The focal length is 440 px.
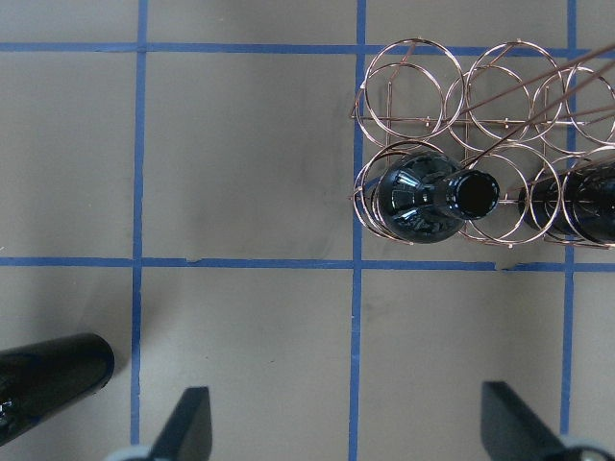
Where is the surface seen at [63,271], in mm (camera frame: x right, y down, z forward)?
(-276, 49, 490)

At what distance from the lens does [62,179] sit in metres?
0.49

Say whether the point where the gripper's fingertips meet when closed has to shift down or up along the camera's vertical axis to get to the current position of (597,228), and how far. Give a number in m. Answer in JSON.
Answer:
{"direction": "up", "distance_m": 0.060}

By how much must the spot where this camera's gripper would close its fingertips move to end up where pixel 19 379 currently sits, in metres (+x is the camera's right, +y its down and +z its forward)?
(-0.239, 0.058, 0.182)

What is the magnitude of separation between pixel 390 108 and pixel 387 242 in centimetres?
14.8

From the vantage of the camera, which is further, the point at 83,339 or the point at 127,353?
the point at 127,353

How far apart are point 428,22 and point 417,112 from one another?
10.1cm

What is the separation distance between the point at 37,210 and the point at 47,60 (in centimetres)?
16.6

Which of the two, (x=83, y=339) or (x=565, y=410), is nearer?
(x=83, y=339)

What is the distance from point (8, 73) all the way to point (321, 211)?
0.38 m

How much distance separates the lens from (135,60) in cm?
48.8

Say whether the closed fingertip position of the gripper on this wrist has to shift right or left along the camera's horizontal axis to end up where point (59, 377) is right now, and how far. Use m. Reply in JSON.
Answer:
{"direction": "left", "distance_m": 0.232}

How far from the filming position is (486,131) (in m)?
0.45

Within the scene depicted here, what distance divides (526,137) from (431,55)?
13.8cm

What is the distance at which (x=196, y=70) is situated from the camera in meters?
0.49

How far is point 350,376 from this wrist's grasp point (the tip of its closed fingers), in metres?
0.35

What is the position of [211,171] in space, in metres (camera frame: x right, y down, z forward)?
(-0.112, -0.062, 0.490)

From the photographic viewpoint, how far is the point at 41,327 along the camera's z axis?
49.1 cm

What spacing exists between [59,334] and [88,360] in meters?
0.08

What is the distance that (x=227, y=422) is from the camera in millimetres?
493

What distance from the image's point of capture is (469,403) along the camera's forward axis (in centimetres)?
49.3

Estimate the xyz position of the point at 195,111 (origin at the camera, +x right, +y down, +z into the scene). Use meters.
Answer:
(-0.130, -0.127, 0.489)

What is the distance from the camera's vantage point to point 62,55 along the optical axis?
19.19 inches

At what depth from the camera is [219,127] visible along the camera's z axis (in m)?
0.49

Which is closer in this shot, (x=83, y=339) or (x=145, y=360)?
(x=83, y=339)
